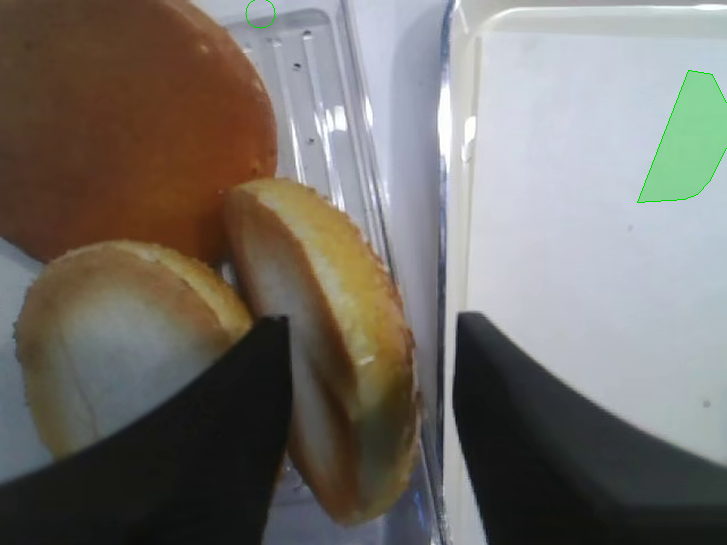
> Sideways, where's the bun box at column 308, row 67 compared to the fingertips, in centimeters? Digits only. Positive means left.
2.1
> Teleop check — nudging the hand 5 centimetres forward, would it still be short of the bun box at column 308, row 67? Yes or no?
yes
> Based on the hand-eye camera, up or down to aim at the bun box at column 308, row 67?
up
